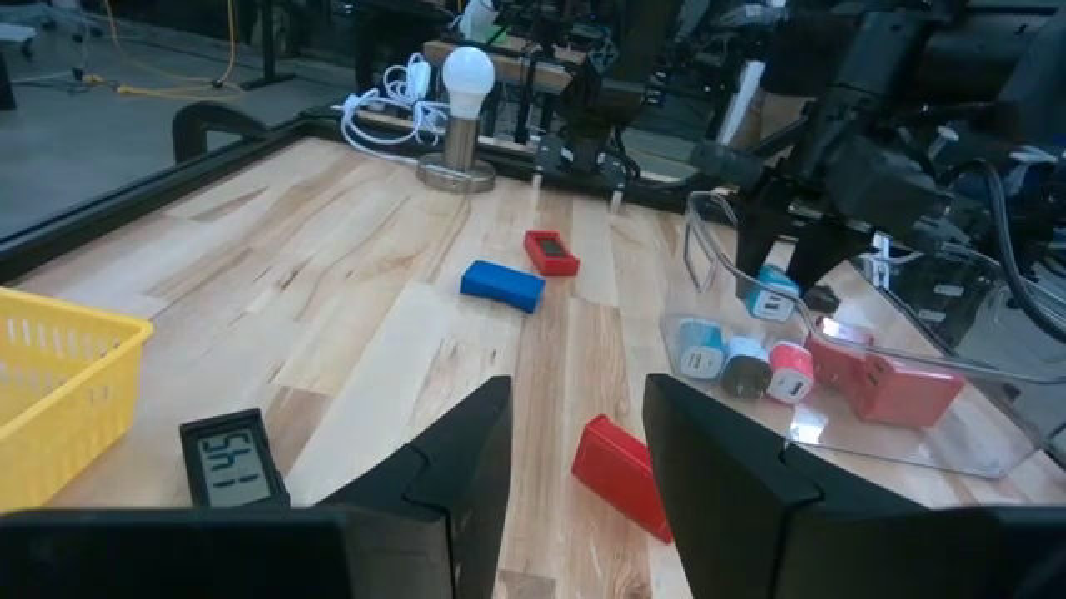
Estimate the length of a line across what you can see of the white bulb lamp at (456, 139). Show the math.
Real span ≈ 15.8 cm
Edges: (456, 49), (456, 192)
Apparent span = 192 − 49 = 143 px
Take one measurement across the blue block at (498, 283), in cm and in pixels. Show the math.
Real span ≈ 6.2 cm
Edges: (465, 274), (538, 295)
Apparent span = √((538 − 465)² + (295 − 274)²) = 76 px
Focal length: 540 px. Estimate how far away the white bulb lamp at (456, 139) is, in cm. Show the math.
Depth = focal length × real span ÷ apparent span = 540 × 15.8 ÷ 143 = 59.7 cm
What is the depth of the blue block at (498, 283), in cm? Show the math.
Depth = focal length × real span ÷ apparent span = 540 × 6.2 ÷ 76 = 44.1 cm
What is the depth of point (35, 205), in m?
2.191
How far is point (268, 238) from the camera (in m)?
0.452
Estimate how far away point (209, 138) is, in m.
0.613
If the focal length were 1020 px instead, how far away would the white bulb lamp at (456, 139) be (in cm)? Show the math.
Depth = focal length × real span ÷ apparent span = 1020 × 15.8 ÷ 143 = 112.7 cm
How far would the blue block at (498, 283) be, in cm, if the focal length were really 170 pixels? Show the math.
Depth = focal length × real span ÷ apparent span = 170 × 6.2 ÷ 76 = 13.9 cm
